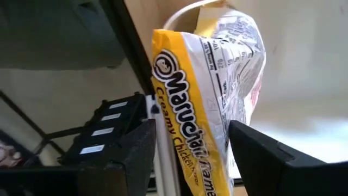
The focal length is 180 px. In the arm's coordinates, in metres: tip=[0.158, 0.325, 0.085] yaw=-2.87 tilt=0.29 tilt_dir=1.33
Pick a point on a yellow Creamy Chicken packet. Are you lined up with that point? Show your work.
Yellow Creamy Chicken packet: at (206, 103)
Spot straight below the gripper: (194, 128)
Offset right in the picture ≈ 0.005 m
Offset up in the picture ≈ 0.027 m
Picture right, in the arm's axes = (cos(yaw), sin(yaw)) = (cos(-2.87), sin(-2.87)) = (-0.963, -0.268)
Picture up, in the arm's axes = (-sin(yaw), cos(yaw)) = (0.268, -0.963)
Move = offset right × picture right + offset up × picture up = 0.005 × (-0.963, -0.268) + 0.027 × (0.268, -0.963) = (0.002, -0.027) m
Target = tip + move = (0.158, 0.325) + (0.002, -0.027) = (0.160, 0.298) m
Length of the move = √(0.002² + (-0.027)²) = 0.027 m
Lined up (within 0.02 m)? 0.027 ≥ 0.02, so no
